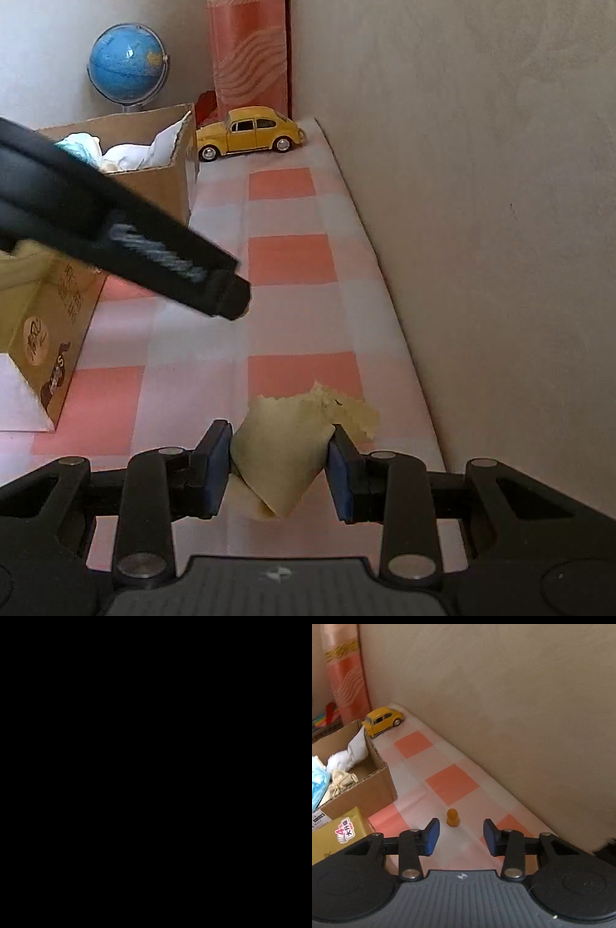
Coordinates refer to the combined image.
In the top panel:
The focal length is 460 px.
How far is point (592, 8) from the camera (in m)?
0.069
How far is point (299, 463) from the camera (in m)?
0.130
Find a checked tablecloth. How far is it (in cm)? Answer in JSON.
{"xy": [289, 262], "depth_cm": 29.5}
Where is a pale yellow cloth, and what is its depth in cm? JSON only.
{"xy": [281, 454], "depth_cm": 13.0}
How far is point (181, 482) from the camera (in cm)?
9.6
